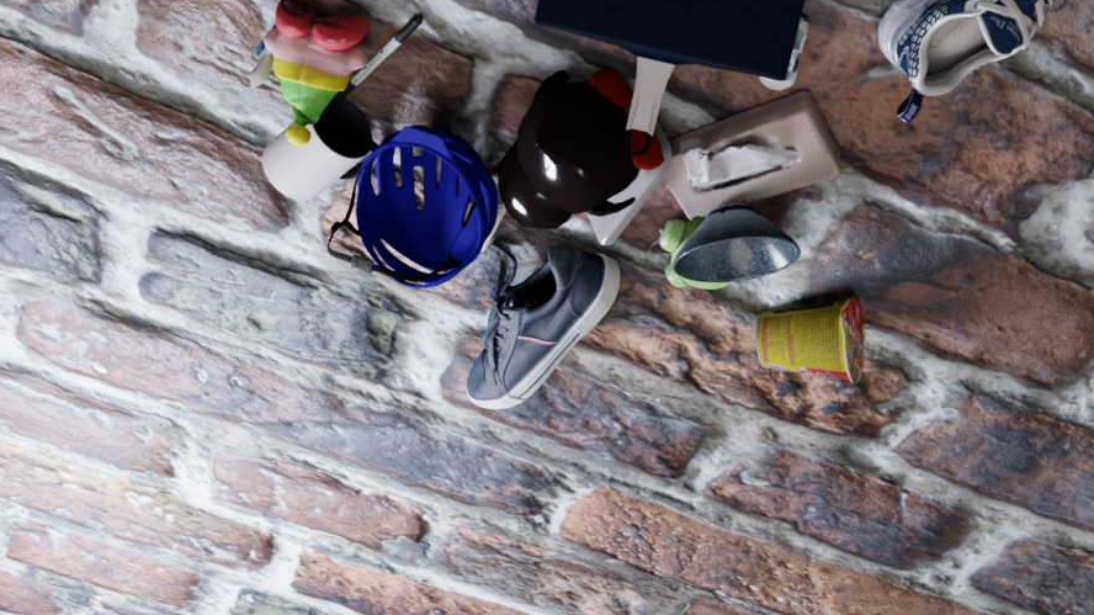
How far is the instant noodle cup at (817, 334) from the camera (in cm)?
133.7
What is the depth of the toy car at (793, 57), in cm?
111.6
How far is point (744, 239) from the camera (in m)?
1.183
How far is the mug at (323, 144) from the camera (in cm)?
125.4
